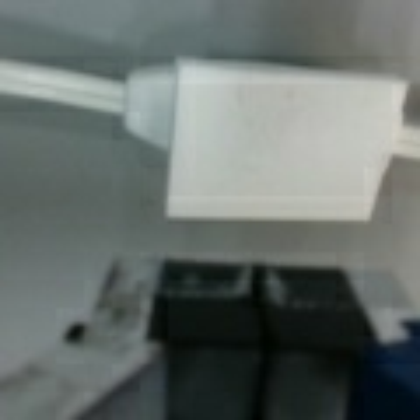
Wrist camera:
the white inline switch grip opening = 3.1cm
longest side of the white inline switch = 4.8cm
the white inline switch depth = 10.2cm
